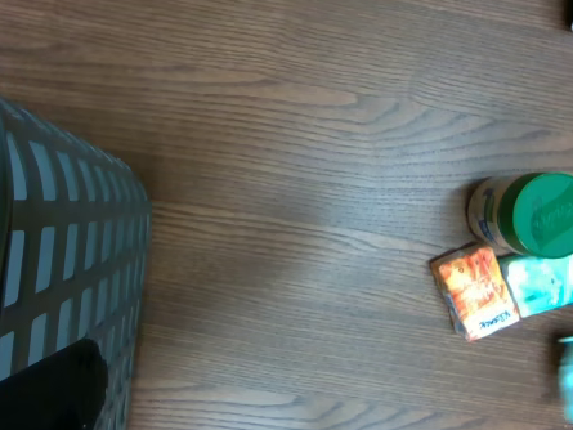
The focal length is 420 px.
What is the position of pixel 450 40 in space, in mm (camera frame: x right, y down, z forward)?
(150, -160, 373)

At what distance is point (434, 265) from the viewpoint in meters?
0.371

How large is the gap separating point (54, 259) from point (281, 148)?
9.17 inches

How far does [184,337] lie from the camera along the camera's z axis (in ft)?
1.280

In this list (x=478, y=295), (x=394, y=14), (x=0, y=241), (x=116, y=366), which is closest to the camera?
(x=0, y=241)

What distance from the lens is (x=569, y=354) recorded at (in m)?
0.380

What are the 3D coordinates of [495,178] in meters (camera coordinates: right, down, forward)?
(0.187, -0.033, 0.361)

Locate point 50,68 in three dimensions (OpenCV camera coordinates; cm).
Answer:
(-20.5, -12.8, 38.1)

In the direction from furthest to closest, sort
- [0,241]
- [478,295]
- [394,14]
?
[394,14] > [478,295] > [0,241]

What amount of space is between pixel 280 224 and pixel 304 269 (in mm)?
47

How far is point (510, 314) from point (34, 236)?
35.8 centimetres

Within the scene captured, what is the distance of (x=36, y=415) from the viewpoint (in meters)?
0.078

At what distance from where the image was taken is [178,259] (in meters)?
0.387

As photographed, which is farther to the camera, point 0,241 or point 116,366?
point 116,366

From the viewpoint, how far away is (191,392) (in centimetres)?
39.3

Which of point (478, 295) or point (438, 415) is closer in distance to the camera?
point (478, 295)

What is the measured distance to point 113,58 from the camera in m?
0.380

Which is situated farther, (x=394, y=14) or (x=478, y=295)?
(x=394, y=14)

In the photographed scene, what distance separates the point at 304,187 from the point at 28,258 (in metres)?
0.252

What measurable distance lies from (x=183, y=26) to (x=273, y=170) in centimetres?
14.9

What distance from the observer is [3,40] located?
38.1cm

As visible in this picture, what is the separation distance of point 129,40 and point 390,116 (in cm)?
24.2

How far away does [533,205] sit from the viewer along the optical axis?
0.295 meters
